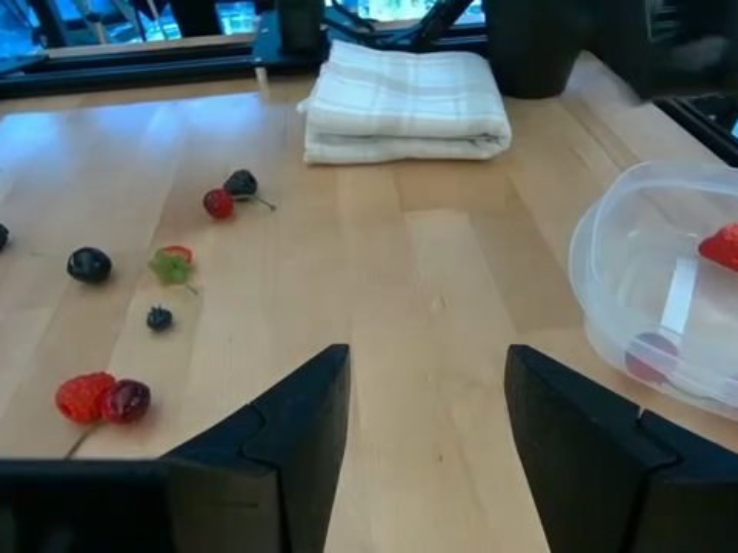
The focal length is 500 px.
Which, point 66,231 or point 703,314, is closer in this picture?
point 703,314

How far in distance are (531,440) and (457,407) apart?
6.52 inches

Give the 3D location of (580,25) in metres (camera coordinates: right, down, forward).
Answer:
(0.196, -0.233, 0.455)

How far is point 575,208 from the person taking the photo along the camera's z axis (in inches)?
14.56

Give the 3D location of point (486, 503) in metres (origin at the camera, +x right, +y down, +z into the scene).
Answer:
(0.052, 0.100, 0.215)

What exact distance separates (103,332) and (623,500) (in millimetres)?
310

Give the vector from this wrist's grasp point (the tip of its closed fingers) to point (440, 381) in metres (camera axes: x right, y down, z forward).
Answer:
(0.024, 0.036, 0.155)

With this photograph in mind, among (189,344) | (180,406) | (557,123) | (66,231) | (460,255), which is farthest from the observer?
(557,123)

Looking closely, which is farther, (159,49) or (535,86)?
(159,49)

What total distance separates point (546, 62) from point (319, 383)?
49.2 cm

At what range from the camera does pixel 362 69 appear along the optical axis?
1.496ft

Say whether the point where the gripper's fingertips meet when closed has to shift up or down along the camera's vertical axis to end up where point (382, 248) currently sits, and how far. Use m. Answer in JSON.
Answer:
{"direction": "up", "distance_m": 0.040}

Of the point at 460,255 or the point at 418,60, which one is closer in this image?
the point at 460,255

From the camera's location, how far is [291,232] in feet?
1.203

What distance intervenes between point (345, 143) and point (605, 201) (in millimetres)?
217

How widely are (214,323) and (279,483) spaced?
0.257 metres

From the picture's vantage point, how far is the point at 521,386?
0.094 m

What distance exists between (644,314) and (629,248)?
0.206 feet

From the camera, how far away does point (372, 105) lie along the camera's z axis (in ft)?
1.370

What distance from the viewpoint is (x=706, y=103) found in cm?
64.2

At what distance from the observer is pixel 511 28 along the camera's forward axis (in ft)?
1.543

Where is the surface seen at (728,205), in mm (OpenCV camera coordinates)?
(241, -48, 323)

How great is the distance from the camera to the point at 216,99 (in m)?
0.549

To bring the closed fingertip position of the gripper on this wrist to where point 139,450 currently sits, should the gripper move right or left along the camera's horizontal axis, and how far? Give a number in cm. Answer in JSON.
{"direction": "left", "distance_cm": 12.6}

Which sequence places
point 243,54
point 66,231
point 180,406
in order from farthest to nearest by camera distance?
point 243,54 > point 66,231 > point 180,406

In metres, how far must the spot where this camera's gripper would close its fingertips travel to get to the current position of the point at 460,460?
0.142

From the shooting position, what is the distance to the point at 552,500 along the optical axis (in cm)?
8.2
